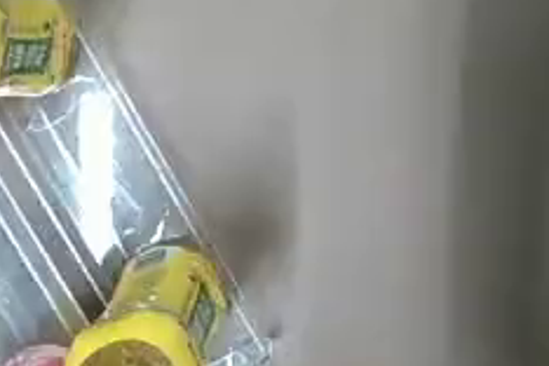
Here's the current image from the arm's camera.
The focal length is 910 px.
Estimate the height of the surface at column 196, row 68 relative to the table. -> Approx. 0.0 cm.
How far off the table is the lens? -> Approx. 57.9 cm.
